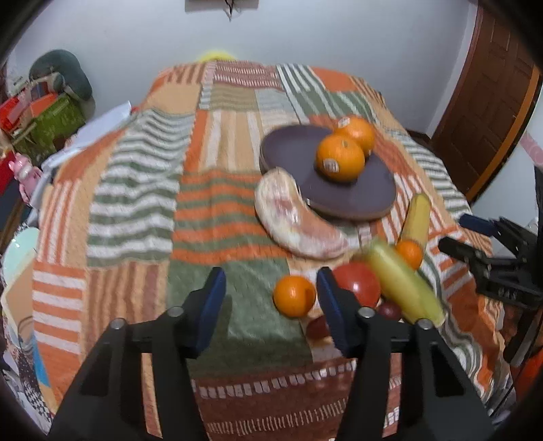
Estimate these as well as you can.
**Question:** Estimate how far the quilt at (136, 190) lies from pixel (372, 222) in the physical scene. I need it in mm.
**Answer:** 281

**Question:** How far away from the viewer does the quilt at (136, 190) sit? I need it in mm.
**Answer:** 207

**Question:** How far would I have to move to get from pixel (150, 58) to pixel (298, 174) in a straight line? I need it in mm.
**Answer:** 1314

**Question:** For pixel (150, 58) and pixel (313, 199), whose distance to the camera is larger?
**Answer:** pixel (150, 58)

**Question:** does pixel (384, 235) sit closer to the lens than pixel (298, 174) does
**Answer:** Yes

**Question:** Measure how far pixel (313, 199) and pixel (193, 181) are from each other. I need it in mm.
**Answer:** 137

**Question:** Looking at this photo, what's the depth of pixel (355, 84)? I need it in mm.
**Answer:** 486

**Question:** How far do you reckon pixel (384, 235) is from pixel (355, 84)? I need it in mm.
**Answer:** 508

